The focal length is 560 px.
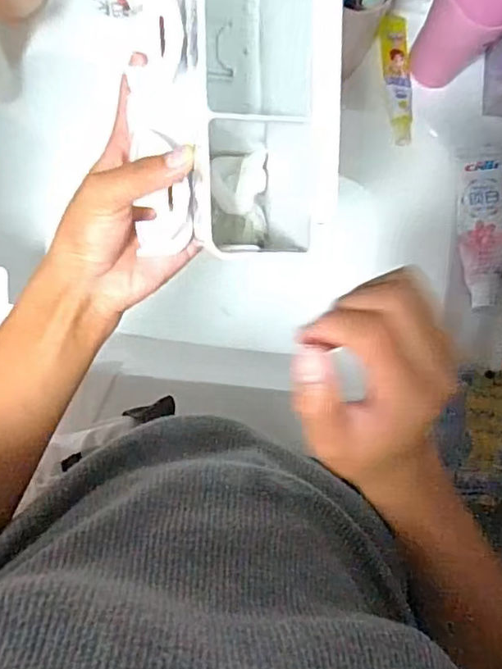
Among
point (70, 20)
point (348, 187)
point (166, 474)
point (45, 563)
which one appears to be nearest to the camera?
point (45, 563)

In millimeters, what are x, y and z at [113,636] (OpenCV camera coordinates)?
(-51, 113, 197)

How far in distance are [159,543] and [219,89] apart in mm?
262

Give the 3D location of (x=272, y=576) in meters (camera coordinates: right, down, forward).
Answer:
(0.011, 0.130, 0.285)

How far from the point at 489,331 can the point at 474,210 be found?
0.124m

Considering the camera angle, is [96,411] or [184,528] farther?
[96,411]

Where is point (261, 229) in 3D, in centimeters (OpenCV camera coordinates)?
(0.7, -6.0, 35.4)

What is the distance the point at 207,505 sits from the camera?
1.029 feet

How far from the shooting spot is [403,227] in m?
0.625

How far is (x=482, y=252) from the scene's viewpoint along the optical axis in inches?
22.55

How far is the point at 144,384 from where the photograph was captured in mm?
548

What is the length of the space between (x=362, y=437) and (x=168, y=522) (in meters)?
0.117

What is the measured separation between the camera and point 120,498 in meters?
0.312

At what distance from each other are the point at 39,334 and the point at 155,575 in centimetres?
16.2

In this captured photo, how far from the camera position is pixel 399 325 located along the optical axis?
25.2 centimetres

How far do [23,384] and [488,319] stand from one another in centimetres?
43.3

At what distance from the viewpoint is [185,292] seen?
664 mm

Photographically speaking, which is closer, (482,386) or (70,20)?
(482,386)

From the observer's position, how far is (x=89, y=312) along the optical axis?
14.00 inches

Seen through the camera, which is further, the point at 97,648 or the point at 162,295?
the point at 162,295

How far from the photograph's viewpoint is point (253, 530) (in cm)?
30.7

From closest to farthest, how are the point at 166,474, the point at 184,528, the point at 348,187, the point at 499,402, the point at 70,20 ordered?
the point at 184,528 → the point at 166,474 → the point at 499,402 → the point at 70,20 → the point at 348,187

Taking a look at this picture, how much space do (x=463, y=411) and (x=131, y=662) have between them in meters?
0.416
